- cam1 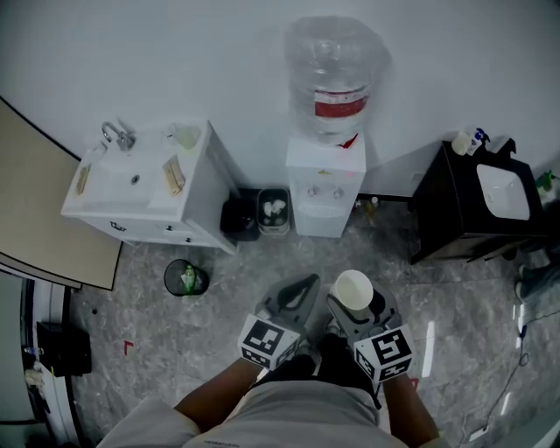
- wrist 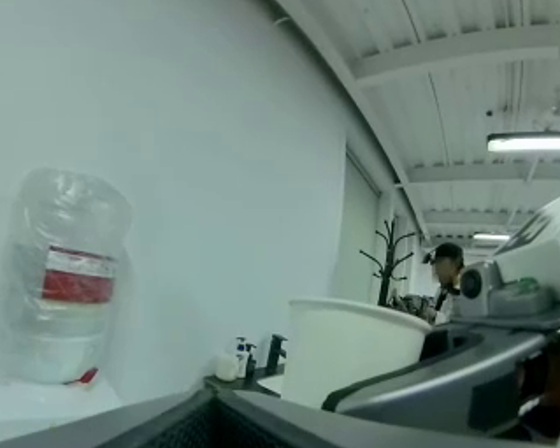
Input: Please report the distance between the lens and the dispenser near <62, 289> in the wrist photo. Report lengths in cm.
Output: 35.9cm
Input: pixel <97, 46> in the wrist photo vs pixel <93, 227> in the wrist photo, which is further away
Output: pixel <97, 46> in the wrist photo
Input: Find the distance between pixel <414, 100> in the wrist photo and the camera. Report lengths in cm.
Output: 230.6cm
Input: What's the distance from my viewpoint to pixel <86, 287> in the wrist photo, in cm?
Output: 40.1cm
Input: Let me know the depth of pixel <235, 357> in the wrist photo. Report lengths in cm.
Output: 98.0cm
